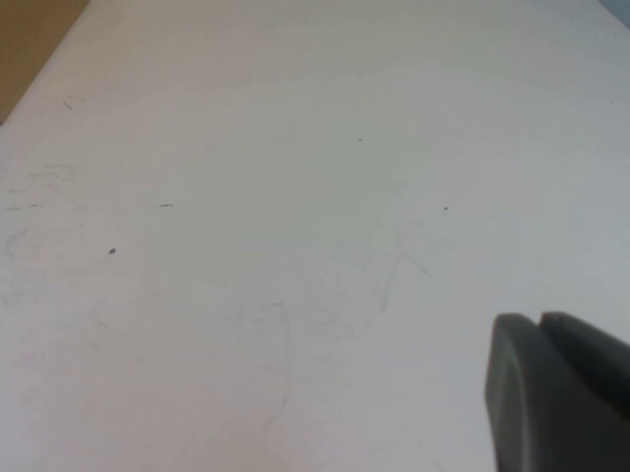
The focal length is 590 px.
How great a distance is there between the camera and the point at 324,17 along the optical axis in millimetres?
596

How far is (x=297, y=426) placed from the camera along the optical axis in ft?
0.833

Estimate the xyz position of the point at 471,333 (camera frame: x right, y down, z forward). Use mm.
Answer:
(80, 44, 291)

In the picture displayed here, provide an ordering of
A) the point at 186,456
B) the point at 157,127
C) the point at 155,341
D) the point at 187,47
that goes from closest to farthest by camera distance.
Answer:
the point at 186,456 → the point at 155,341 → the point at 157,127 → the point at 187,47

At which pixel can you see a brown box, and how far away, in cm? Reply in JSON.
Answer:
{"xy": [31, 40], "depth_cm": 47.5}

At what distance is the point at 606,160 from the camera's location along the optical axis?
0.400m

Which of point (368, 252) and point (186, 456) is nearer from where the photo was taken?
point (186, 456)

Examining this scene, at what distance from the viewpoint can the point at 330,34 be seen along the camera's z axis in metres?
0.562

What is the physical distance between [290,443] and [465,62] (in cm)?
38.6

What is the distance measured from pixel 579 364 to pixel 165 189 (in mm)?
337

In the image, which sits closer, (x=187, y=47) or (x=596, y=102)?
(x=596, y=102)

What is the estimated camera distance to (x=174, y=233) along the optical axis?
350mm

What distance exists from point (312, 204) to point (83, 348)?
0.157 metres

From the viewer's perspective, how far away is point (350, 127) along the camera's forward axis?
0.437 metres

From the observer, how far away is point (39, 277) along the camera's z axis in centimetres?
32.4

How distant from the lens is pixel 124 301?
309mm

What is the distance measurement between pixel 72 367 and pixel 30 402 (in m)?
0.023

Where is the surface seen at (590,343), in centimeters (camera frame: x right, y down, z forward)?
(4.1, 1.5, 8.7)
